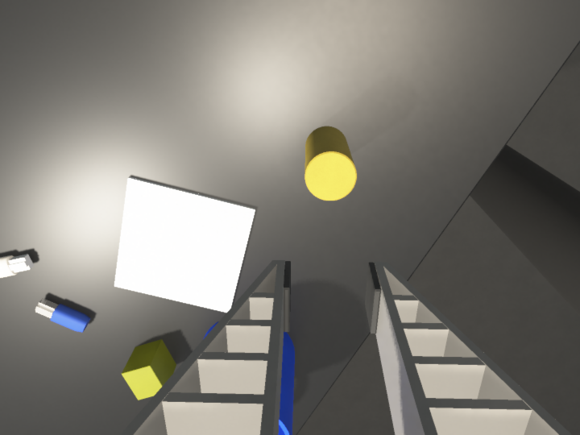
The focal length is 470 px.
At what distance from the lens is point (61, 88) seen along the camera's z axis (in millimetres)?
344

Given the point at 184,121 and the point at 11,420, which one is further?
the point at 11,420

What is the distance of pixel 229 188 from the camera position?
0.371 m

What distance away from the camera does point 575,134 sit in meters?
1.259

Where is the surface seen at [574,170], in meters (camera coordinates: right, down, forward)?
(0.794, -0.131, 1.299)

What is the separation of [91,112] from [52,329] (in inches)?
8.37

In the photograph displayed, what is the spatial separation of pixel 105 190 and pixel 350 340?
0.249 m

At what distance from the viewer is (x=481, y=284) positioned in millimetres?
1453

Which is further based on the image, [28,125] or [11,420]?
[11,420]

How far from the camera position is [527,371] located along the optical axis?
158.1cm

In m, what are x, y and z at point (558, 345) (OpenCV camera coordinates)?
(0.884, 0.420, 1.534)

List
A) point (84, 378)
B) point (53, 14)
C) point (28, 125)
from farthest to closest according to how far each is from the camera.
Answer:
point (84, 378) > point (28, 125) > point (53, 14)

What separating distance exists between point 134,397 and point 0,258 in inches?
7.20

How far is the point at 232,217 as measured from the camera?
37.7cm

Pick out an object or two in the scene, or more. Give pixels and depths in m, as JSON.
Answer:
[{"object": "plug", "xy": [63, 315], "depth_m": 0.409}, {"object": "tile", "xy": [181, 245], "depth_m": 0.389}, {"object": "block", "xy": [148, 369], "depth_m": 0.400}, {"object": "cylinder", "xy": [329, 164], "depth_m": 0.285}]

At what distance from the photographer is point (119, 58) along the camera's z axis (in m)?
0.334

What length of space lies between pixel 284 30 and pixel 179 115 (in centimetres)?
9.9

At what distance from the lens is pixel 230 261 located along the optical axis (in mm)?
393
